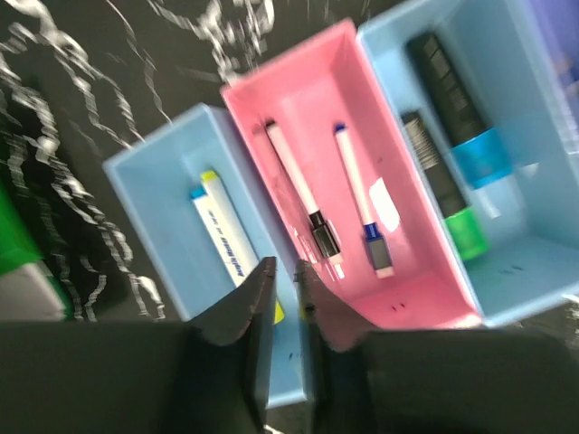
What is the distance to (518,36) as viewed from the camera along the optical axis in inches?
6.81

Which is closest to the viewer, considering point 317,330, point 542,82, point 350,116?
point 317,330

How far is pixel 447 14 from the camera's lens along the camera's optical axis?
205 mm

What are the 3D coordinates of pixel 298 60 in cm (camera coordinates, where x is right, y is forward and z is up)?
(0.4, 18.4, 8.4)

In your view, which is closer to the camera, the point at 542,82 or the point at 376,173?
the point at 542,82

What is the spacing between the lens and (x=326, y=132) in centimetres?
25.0

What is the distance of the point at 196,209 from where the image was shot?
0.873ft

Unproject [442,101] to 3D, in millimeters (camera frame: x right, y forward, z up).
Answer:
(97, 224, 76)

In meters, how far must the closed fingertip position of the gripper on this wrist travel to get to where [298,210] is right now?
0.10

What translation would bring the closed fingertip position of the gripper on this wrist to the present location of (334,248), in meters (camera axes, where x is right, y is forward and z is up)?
(0.033, 0.106, -0.001)

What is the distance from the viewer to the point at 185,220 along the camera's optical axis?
24.5cm

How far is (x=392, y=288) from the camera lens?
25.9 centimetres

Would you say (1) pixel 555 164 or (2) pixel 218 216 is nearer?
(1) pixel 555 164

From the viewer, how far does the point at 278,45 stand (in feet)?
0.81

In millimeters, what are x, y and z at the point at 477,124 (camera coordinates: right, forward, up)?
(118, 221, 61)

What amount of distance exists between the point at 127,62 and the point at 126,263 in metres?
0.16

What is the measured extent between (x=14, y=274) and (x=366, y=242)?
295 mm

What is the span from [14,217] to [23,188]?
0.03 metres

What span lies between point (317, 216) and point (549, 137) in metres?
0.14

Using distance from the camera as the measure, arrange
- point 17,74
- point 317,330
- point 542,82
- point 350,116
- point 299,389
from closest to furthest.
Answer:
1. point 317,330
2. point 542,82
3. point 299,389
4. point 350,116
5. point 17,74

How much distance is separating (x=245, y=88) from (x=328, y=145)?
0.08 m

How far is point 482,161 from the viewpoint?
0.742 feet

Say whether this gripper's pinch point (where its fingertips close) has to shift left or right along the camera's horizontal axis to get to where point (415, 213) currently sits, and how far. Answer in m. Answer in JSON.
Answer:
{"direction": "right", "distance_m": 0.081}

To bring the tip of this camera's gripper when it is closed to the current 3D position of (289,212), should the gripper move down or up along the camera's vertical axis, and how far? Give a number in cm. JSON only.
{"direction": "up", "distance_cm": 2.4}

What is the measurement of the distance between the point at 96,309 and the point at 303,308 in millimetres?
270

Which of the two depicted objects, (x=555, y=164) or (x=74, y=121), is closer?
(x=555, y=164)

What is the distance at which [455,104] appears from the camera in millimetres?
221
